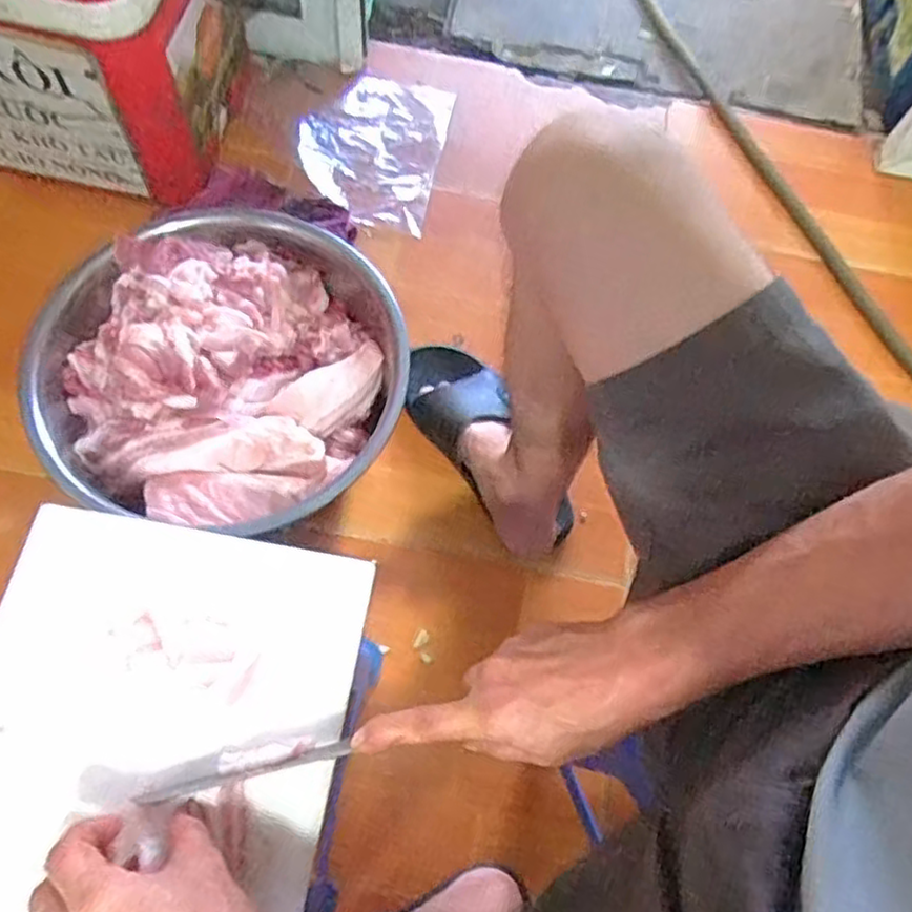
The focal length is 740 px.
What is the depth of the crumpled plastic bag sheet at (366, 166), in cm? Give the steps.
Edge pixels: (390, 79), (355, 223)
Physical size ≈ 20.1 cm
Size in pixels = √((390 - 355)² + (223 - 79)²) = 148 px
Depth = focal length · physical size / size in pixels = 740 · 20.1 / 148 = 100.5 cm
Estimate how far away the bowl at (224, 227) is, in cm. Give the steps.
Edge pixels: (19, 373), (409, 373)
Physical size ≈ 41.0 cm
Size in pixels = 409 - 19 = 390 px
Depth = focal length · physical size / size in pixels = 740 · 41.0 / 390 = 77.8 cm
